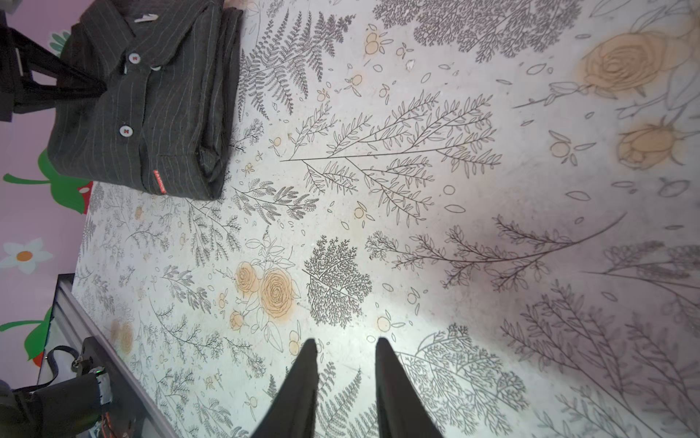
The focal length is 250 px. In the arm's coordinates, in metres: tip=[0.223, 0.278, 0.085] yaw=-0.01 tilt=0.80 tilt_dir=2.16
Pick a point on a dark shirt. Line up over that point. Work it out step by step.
Dark shirt: at (147, 137)
Where the gripper would land: (401, 315)
Error right in the image ≈ -0.271 m
Error up in the image ≈ 0.160 m
Image right, in the arm's axes = (cos(yaw), sin(yaw)) = (cos(-0.01), sin(-0.01)) = (1.000, -0.010)
Image up, in the arm's axes = (-sin(yaw), cos(yaw)) = (0.010, 1.000)
Move = error right × image right + error up × image up = -0.271 × (1.000, -0.010) + 0.160 × (0.010, 1.000) = (-0.269, 0.163) m
Target = tip + move = (0.223, 0.278) + (-0.269, 0.163) = (-0.046, 0.441) m
Length of the move = √((-0.269)² + 0.163²) = 0.315 m
Lined up before moving (within 0.02 m)? 0.315 ≥ 0.02, so no
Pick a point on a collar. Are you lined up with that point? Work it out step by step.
Collar: at (110, 34)
Where the gripper would land: (401, 315)
Error right in the image ≈ -0.293 m
Error up in the image ≈ 0.265 m
Image right, in the arm's axes = (cos(yaw), sin(yaw)) = (cos(-0.01), sin(-0.01)) = (1.000, -0.010)
Image up, in the arm's axes = (-sin(yaw), cos(yaw)) = (0.010, 1.000)
Move = error right × image right + error up × image up = -0.293 × (1.000, -0.010) + 0.265 × (0.010, 1.000) = (-0.290, 0.268) m
Target = tip + move = (0.223, 0.278) + (-0.290, 0.268) = (-0.067, 0.546) m
Length of the move = √((-0.290)² + 0.268²) = 0.395 m
Lined up (within 0.02 m)? 0.395 ≥ 0.02, so no
